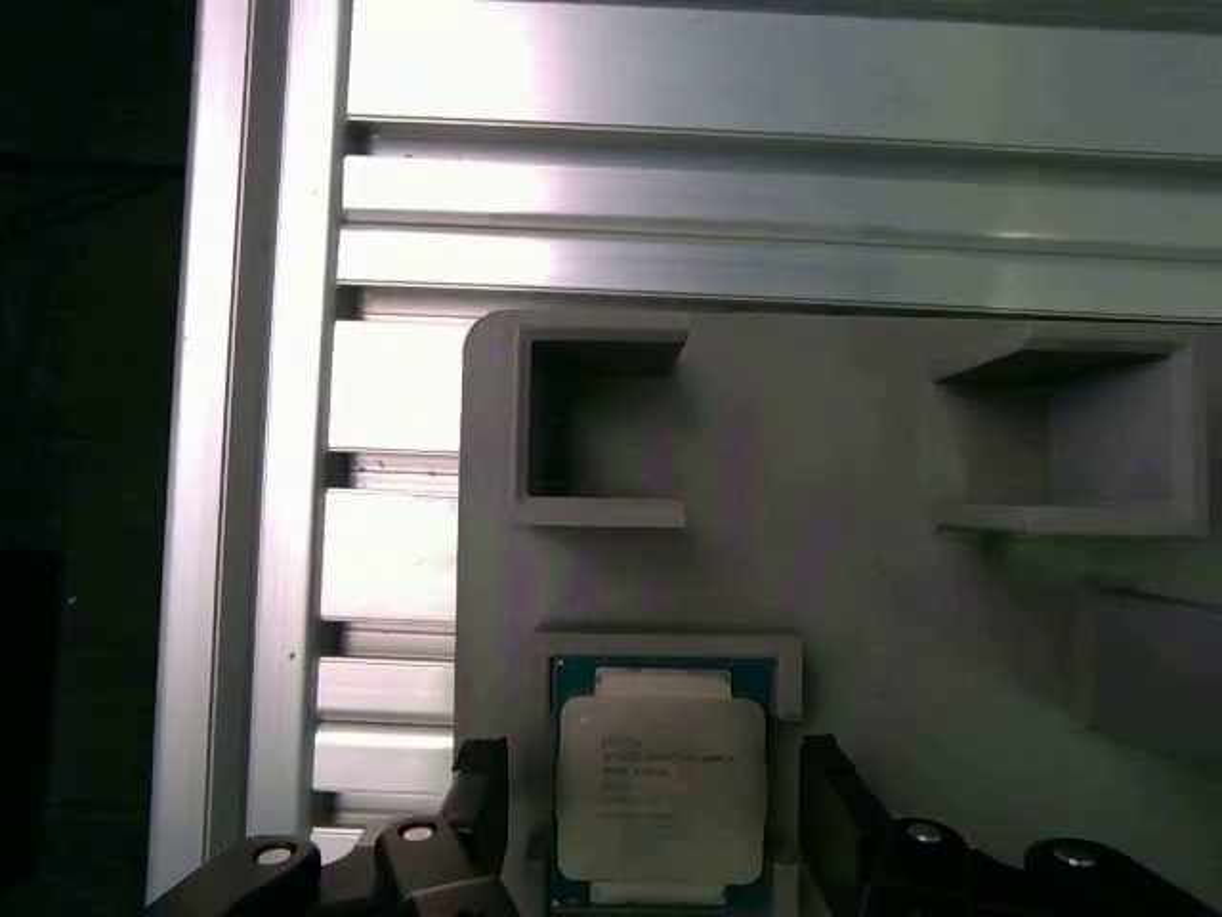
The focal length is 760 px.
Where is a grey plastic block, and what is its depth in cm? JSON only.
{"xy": [1079, 419], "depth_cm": 16.1}
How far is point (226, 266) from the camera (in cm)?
17.9
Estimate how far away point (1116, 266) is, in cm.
18.2
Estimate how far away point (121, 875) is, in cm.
100.1
